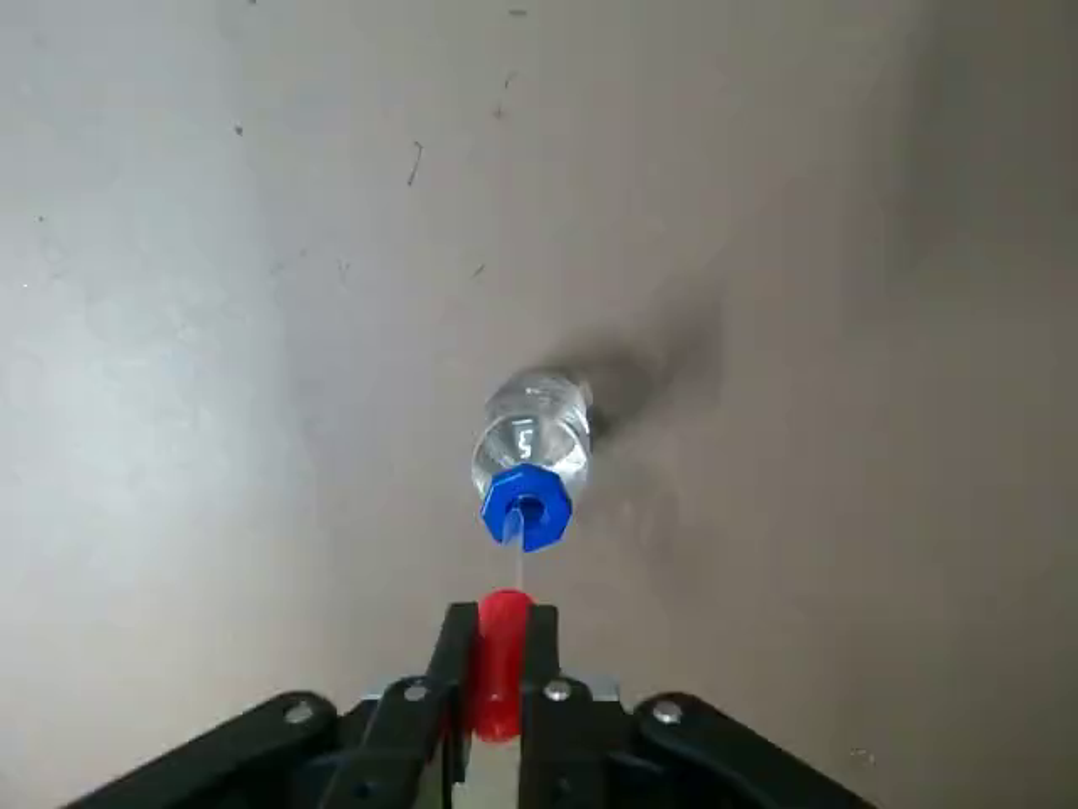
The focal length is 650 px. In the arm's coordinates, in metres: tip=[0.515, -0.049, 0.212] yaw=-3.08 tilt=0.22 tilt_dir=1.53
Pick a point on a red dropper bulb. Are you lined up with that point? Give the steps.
Red dropper bulb: at (499, 668)
Spot straight below the gripper: (530, 415)
Offset right in the image ≈ 0.001 m
Offset up in the image ≈ 0.010 m (measured parallel to the ground, though from here the point appears below the landing spot)
Image right, in the arm's axes = (cos(yaw), sin(yaw)) = (cos(-3.08), sin(-3.08)) = (-0.998, -0.062)
Image up, in the arm's axes = (-sin(yaw), cos(yaw)) = (0.062, -0.998)
Move = offset right × image right + offset up × image up = 0.001 × (-0.998, -0.062) + 0.010 × (0.062, -0.998) = (0.000, -0.010) m
Goal = tip + move = (0.515, -0.049) + (0.000, -0.010) = (0.515, -0.059) m
Length of the move = √(0.000² + (-0.010)²) = 0.010 m
Lined up (within 0.02 m)? 0.010 < 0.02, so yes
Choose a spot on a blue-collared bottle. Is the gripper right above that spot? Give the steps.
Blue-collared bottle: at (531, 442)
Spot straight below the gripper: (530, 415)
Offset right in the image ≈ 0.001 m
Offset up in the image ≈ -0.006 m
Image right, in the arm's axes = (cos(yaw), sin(yaw)) = (cos(-3.08), sin(-3.08)) = (-0.998, -0.062)
Image up, in the arm's axes = (-sin(yaw), cos(yaw)) = (0.062, -0.998)
Move = offset right × image right + offset up × image up = 0.001 × (-0.998, -0.062) + (-0.006) × (0.062, -0.998) = (-0.001, 0.006) m
Goal = tip + move = (0.515, -0.049) + (-0.001, 0.006) = (0.514, -0.043) m
Length of the move = √((-0.001)² + 0.006²) = 0.006 m
Lined up (within 0.02 m)? 0.006 < 0.02, so yes
